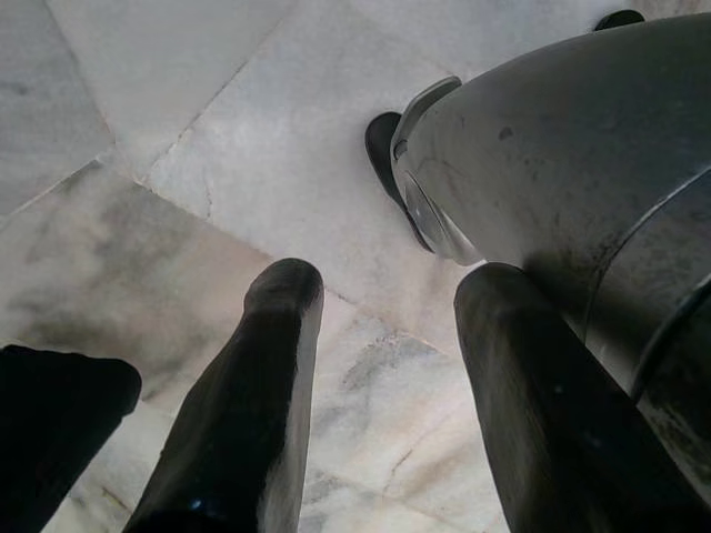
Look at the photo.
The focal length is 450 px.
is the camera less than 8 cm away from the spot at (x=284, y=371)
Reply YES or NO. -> YES
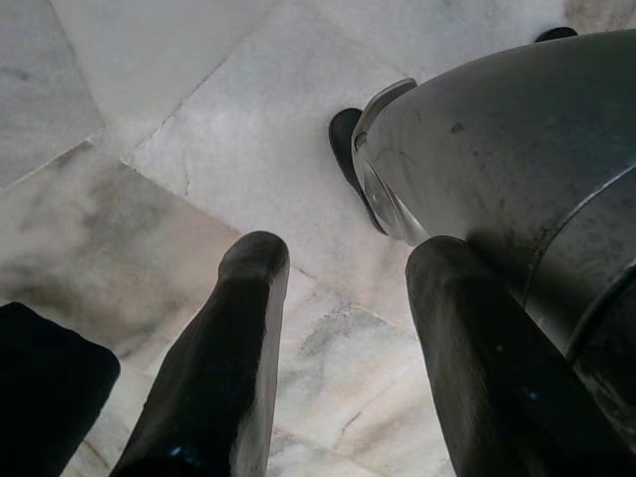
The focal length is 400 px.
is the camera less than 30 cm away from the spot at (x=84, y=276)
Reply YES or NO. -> NO
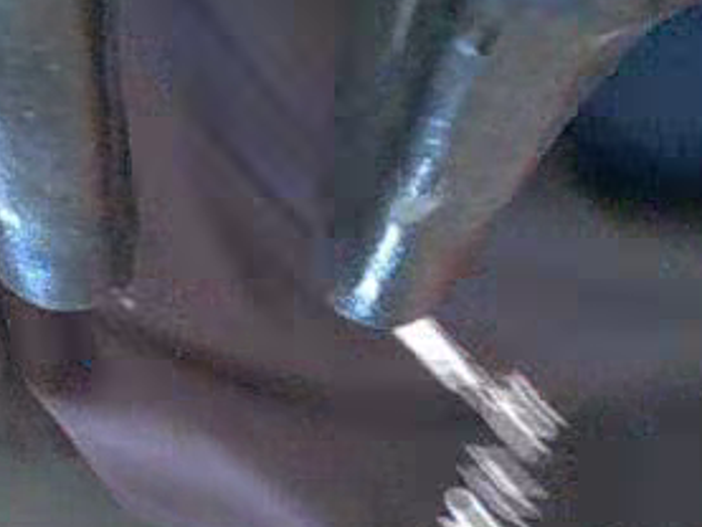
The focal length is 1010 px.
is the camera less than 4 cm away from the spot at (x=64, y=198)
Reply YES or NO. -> NO
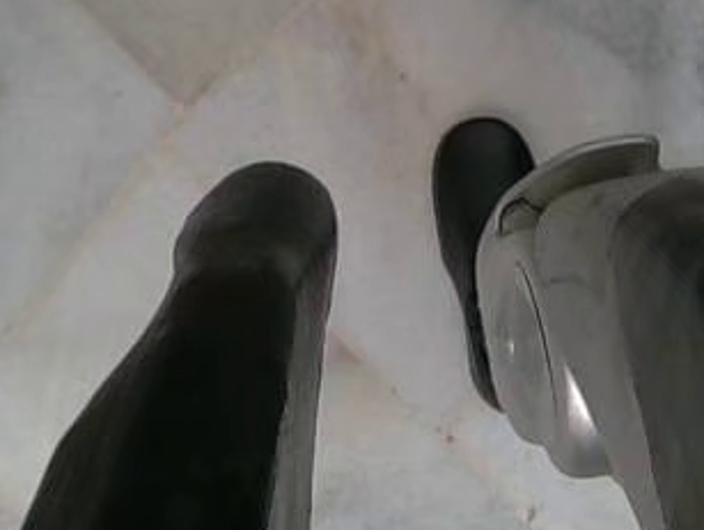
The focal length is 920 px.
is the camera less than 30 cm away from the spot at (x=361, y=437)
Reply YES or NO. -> NO
